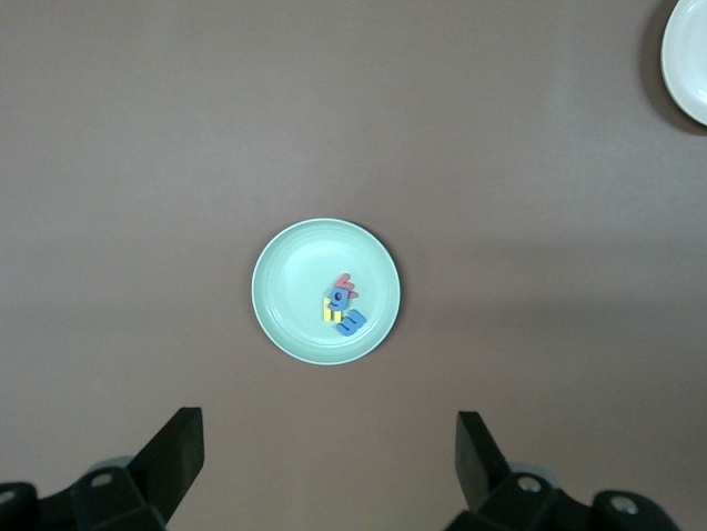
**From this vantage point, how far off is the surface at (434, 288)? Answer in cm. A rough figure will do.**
roughly 59 cm

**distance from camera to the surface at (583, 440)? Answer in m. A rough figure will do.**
roughly 0.61 m

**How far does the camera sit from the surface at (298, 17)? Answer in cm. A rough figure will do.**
roughly 55 cm

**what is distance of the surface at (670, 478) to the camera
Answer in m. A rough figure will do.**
roughly 0.61 m

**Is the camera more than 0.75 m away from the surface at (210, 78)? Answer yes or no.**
no

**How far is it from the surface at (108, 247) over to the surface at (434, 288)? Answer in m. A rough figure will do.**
roughly 0.47 m

